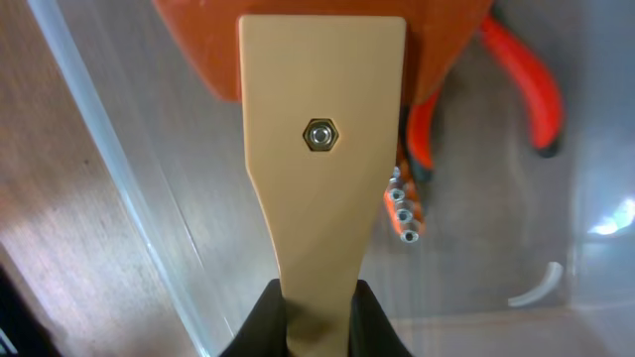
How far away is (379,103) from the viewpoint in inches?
2.76

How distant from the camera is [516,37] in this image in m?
0.153

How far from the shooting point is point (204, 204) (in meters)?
0.216

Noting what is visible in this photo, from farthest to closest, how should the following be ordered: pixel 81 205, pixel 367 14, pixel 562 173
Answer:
1. pixel 81 205
2. pixel 562 173
3. pixel 367 14

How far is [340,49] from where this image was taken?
67mm

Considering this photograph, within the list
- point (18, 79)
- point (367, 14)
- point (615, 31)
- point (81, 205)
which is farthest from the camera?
point (81, 205)

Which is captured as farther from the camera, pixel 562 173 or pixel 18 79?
pixel 18 79

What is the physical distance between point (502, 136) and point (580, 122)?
1.43 inches

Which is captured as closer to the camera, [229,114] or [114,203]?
[229,114]

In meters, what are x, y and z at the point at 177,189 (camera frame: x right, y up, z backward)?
(-0.092, -0.008, -0.215)

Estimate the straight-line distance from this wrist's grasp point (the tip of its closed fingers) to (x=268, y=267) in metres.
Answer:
0.139

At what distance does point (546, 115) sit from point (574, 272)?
0.106 m

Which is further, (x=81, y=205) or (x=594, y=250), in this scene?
(x=81, y=205)

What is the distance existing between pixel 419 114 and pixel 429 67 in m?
0.095

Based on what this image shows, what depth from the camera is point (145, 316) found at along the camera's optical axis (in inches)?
10.50

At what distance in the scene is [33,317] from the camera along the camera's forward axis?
289 mm

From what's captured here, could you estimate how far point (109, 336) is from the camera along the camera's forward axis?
283 mm

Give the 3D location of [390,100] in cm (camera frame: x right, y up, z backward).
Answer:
(1.6, 1.7, -7.0)

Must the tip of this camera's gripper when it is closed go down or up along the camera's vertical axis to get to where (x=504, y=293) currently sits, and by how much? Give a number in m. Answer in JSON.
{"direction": "down", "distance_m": 0.039}

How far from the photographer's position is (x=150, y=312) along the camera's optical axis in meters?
0.264

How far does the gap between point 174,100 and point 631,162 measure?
0.825ft

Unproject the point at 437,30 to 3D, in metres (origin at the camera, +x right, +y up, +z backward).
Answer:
(0.025, 0.030, -0.066)

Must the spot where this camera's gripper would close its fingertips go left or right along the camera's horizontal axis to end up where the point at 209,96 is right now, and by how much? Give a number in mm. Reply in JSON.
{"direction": "left", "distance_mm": 61}

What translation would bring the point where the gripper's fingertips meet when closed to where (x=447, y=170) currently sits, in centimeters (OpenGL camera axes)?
(7.6, 3.9, -8.8)

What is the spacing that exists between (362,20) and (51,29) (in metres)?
0.214

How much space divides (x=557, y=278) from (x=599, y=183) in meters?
0.063

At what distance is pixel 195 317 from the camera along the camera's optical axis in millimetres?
257
